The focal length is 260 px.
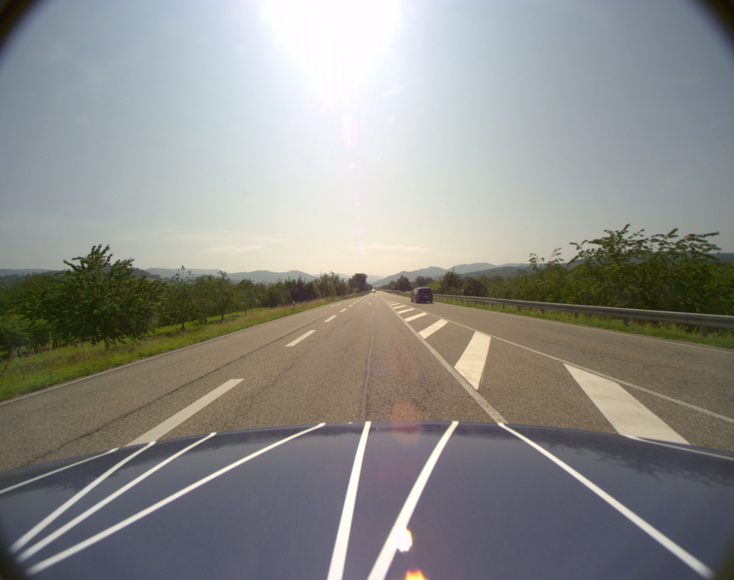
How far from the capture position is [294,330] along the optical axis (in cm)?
1156

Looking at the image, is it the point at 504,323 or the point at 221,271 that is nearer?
the point at 504,323

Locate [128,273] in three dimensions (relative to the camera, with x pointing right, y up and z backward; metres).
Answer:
(-17.22, 1.40, -18.46)

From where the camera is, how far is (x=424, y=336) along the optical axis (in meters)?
9.07

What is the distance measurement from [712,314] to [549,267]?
11.8 meters

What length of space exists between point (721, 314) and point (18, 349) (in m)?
44.1

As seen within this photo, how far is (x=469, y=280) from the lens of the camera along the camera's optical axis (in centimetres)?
4240

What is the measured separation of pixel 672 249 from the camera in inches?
555

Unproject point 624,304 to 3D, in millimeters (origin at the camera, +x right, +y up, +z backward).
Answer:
(14642, -637, -14730)

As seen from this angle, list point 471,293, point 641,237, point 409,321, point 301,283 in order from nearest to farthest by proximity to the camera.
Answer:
point 409,321, point 641,237, point 471,293, point 301,283

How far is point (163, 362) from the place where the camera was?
7.19 metres

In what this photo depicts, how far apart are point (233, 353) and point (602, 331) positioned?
40.2 feet

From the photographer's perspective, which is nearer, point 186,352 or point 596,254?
point 186,352

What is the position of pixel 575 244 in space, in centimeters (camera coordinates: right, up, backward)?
(1536, 358, -1914)

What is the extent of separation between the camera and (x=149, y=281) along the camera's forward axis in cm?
2086

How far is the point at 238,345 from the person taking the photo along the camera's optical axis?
885 centimetres

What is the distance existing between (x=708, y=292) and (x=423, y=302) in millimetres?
17230

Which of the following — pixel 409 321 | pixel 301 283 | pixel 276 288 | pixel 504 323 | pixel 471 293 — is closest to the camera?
pixel 504 323

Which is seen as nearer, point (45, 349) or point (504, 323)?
point (504, 323)

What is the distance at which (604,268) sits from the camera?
15.2 meters

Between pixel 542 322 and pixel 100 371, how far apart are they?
15.3 metres

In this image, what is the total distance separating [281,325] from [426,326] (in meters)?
7.78

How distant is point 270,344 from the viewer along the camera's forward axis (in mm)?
8716
